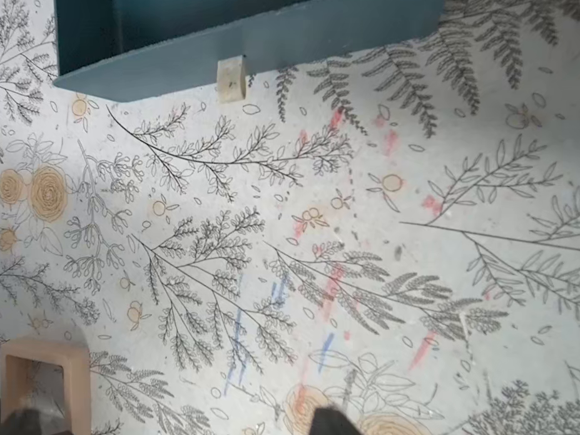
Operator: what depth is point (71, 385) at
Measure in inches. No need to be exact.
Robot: approximately 10 in
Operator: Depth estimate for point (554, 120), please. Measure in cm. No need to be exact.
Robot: approximately 22 cm
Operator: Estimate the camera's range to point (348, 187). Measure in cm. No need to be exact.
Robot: approximately 24 cm
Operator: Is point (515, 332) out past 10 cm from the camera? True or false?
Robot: true
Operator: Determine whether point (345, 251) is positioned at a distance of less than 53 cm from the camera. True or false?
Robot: true
